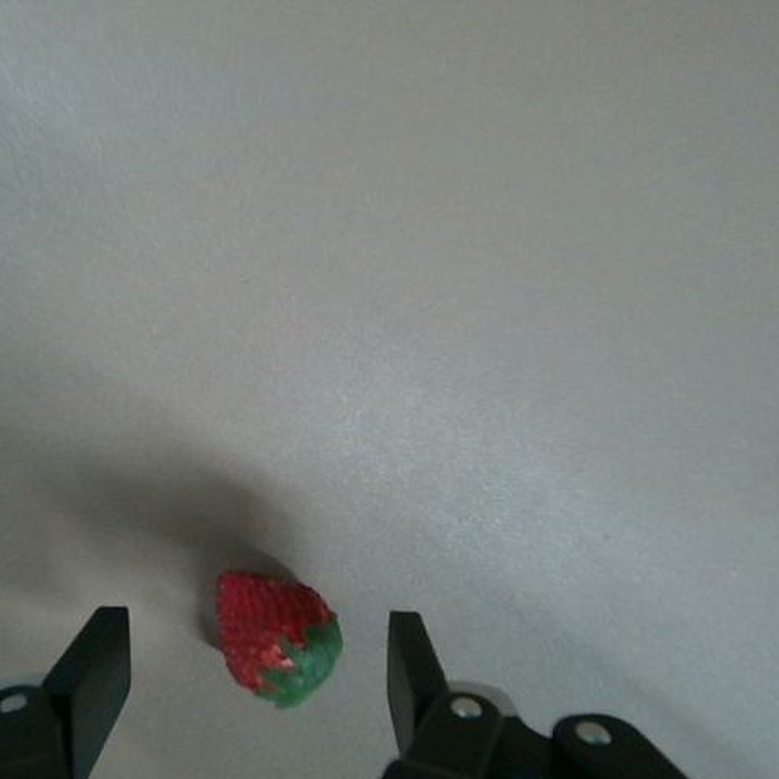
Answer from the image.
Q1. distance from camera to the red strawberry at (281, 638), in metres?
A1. Roughly 0.161m.

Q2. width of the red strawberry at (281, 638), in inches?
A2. It measures about 1.2in.

